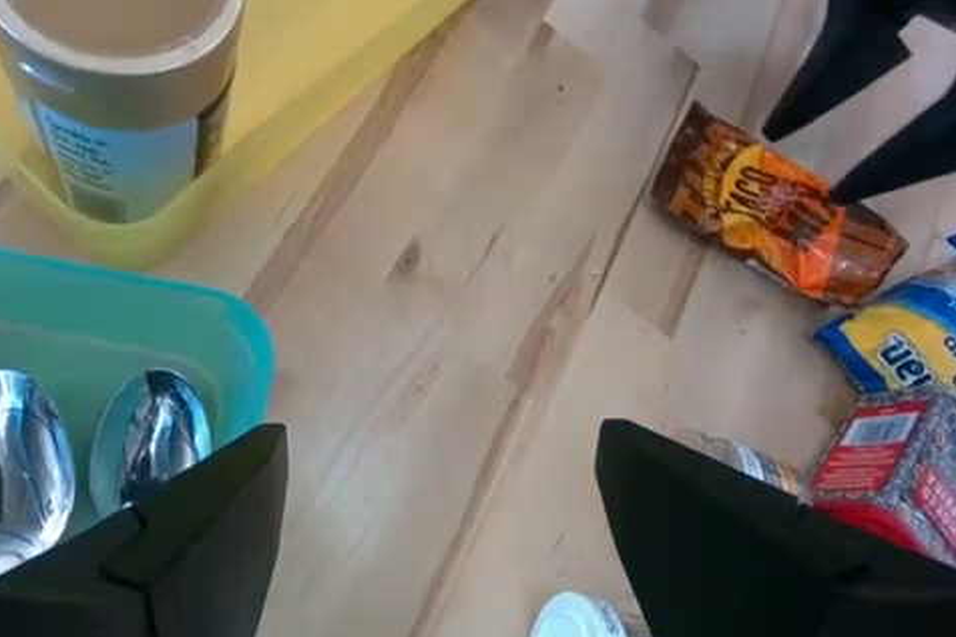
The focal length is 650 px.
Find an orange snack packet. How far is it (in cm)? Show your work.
Position in the image: (744, 195)
Edge pixels: (668, 151), (882, 279)
Size in the image = √((882 − 668)² + (279 − 151)²) = 249 px
Actual size ≈ 12.3 cm
Depth = focal length × actual size / size in the image = 650 × 12.3 / 249 = 32.1 cm
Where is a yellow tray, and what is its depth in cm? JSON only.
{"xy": [336, 17], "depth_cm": 29.0}
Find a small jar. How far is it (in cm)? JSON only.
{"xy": [113, 35], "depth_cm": 13.9}
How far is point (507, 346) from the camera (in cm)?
27.9
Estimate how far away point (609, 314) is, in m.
0.298
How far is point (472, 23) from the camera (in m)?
0.312
